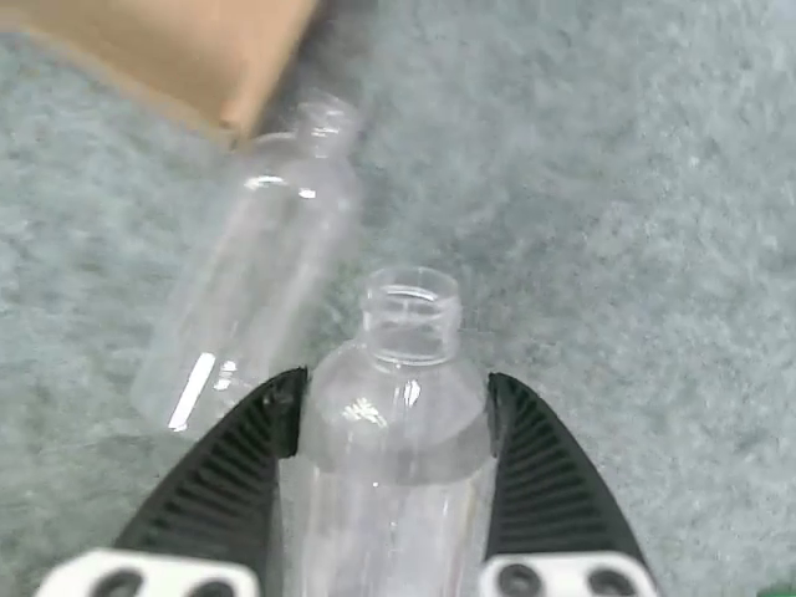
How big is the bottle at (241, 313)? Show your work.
Physical span ~ 13.2 cm
Edge pixels: (187, 436), (337, 98)
Span in pixels = sqrt((337 - 187)**2 + (436 - 98)**2) = 370 px
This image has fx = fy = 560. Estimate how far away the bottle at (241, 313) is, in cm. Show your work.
Distance = focal length * physical span / span in pixels = 560 * 13.2 / 370 = 20.0 cm
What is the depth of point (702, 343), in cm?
25.3
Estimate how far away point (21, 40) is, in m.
0.17
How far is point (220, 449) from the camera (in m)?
0.10
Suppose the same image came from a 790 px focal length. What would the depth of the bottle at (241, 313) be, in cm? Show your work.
Distance = focal length * physical span / span in pixels = 790 * 13.2 / 370 = 28.2 cm
